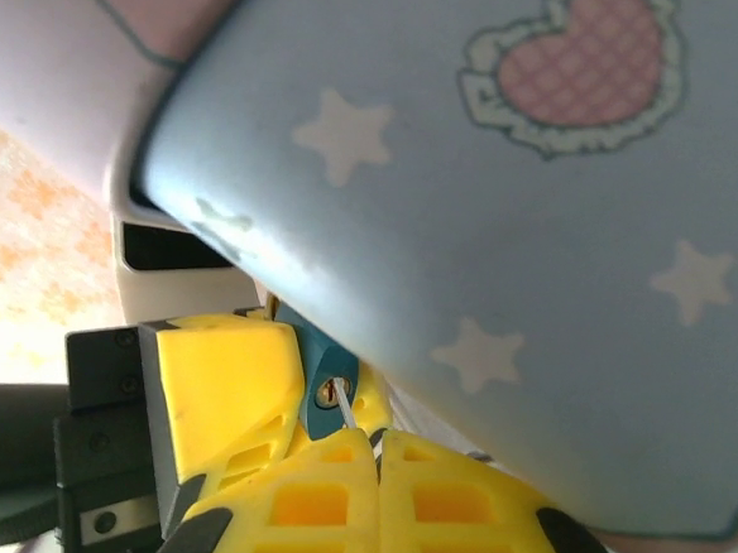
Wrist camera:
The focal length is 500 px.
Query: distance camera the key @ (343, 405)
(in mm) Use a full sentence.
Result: The key @ (343, 405) has a depth from the camera of 121 millimeters.
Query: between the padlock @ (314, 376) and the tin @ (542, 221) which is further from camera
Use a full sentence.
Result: From the camera's viewpoint, the farther of the padlock @ (314, 376) and the tin @ (542, 221) is the padlock.
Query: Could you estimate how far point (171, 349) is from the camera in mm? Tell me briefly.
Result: The depth of point (171, 349) is 113 millimeters.
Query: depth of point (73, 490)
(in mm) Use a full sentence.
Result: The estimated depth of point (73, 490) from the camera is 147 millimeters.
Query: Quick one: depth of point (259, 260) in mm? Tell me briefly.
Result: Point (259, 260) sits 63 millimeters from the camera.
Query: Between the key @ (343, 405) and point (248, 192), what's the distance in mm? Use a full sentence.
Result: Taking depth into account, the key @ (343, 405) and point (248, 192) are 73 millimeters apart.
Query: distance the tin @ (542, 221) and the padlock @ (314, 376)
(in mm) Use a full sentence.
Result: Going straight from the tin @ (542, 221) to the padlock @ (314, 376) covers 70 millimeters.
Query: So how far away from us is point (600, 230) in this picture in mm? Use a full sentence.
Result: The estimated depth of point (600, 230) from the camera is 53 millimeters.
